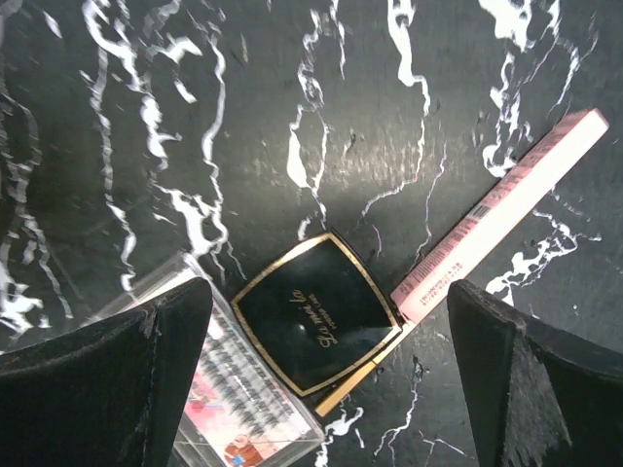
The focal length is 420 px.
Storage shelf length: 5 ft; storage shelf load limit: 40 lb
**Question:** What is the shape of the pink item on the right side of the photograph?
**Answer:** It is a long, narrow rectangular box.

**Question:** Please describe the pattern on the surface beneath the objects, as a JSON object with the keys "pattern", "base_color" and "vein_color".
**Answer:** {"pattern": "marbled", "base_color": "black", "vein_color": "white"}

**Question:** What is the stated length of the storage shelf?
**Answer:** The stated length of the storage shelf is 5 ft.

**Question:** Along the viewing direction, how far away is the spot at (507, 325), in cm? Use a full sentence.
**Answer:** From where the picture was taken, the spot at (507, 325) is about 9.3 centimeters away.

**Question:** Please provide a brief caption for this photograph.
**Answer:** Small items on a dark marbled surface

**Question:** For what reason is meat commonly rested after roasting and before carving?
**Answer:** Resting allows the juices to redistribute, so that less liquid is lost when the meat is carved.

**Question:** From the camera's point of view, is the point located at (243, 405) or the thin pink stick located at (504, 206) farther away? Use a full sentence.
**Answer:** Comparing the thin pink stick located at (504, 206) with the point located at (243, 405), the object at greater depth is the point located at (243, 405).

